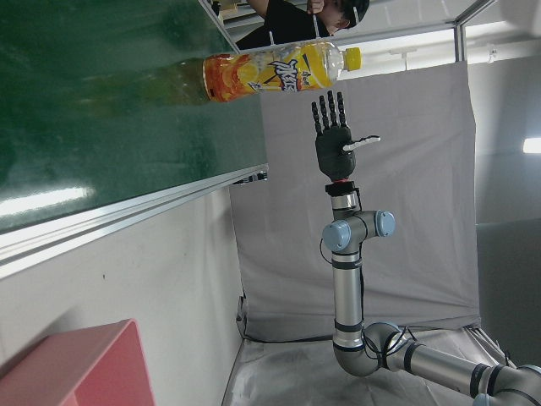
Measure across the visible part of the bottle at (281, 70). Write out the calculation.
Real span ≈ 6.0 cm
Opposite edges: (279, 47), (284, 91)
Span in pixels = sqrt((284 - 279)^2 + (91 - 47)^2) = 44 px
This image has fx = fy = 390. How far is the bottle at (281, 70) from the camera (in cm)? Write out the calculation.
Distance = focal length * real span / span in pixels = 390 * 6.0 / 44 = 53.2 cm
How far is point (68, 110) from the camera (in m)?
0.22
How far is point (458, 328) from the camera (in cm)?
152.6
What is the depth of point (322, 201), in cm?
150.5
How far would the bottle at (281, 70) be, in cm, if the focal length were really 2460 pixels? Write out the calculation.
Distance = focal length * real span / span in pixels = 2460 * 6.0 / 44 = 335.5 cm
